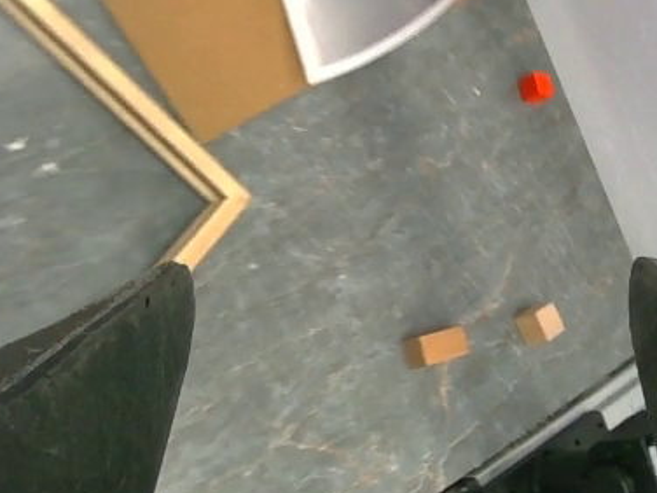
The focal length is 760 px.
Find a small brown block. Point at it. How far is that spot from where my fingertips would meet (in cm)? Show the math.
Where the fingertips would meet: at (407, 279), depth: about 14.9 cm
Small brown block: at (434, 348), depth: about 63.2 cm
Forward = object depth - fingertip depth = 63.2 - 14.9 = 48.3 cm
Right of the fingertips: about 1.6 cm
Down from the fingertips: about 11.8 cm
Distance = sqrt(forward^2 + right^2 + down^2) = sqrt(48.3^2 + 1.6^2 + 11.8^2) = 49.7 cm
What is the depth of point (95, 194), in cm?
51.8
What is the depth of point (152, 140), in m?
0.553
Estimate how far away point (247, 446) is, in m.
0.532
